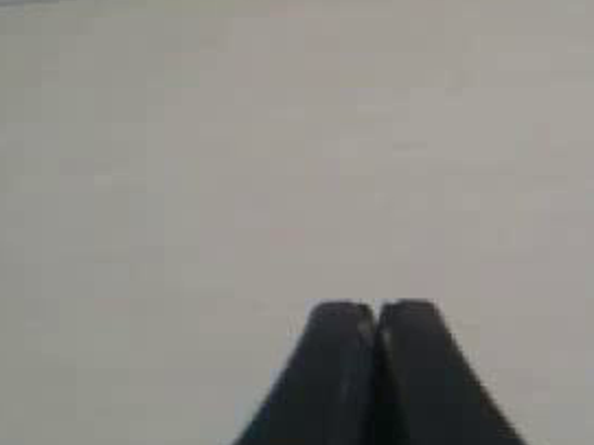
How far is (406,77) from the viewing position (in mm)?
557

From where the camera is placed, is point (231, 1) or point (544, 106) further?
point (231, 1)

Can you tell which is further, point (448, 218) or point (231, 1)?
point (231, 1)

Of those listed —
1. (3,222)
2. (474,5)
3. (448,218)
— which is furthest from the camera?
(474,5)

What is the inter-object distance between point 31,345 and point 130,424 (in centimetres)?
6.2

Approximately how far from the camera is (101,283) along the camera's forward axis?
1.490ft

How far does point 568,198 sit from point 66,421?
0.219 m

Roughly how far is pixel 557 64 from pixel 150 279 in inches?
9.52

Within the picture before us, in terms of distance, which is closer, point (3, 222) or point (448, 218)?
point (448, 218)

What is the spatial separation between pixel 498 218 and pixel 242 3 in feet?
0.884

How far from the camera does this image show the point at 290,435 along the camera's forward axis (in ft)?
0.296

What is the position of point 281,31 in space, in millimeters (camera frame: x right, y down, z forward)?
(-9, -110, 619)

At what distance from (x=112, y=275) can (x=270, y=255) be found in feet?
0.213

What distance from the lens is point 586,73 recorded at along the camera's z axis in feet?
1.766

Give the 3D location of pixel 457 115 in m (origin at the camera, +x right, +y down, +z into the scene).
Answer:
(0.078, -0.052, 0.521)

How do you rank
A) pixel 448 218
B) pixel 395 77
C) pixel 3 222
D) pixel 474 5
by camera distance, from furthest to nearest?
pixel 474 5 > pixel 395 77 > pixel 3 222 > pixel 448 218

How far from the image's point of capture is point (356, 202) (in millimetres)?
475

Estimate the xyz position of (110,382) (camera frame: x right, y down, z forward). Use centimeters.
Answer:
(-6.7, 5.6, 40.7)

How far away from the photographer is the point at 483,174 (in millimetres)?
479

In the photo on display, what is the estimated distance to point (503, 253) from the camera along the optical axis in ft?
1.428

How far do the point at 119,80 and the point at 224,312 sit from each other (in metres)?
0.211

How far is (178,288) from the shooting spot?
0.445 metres

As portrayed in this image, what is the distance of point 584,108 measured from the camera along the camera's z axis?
0.512 m
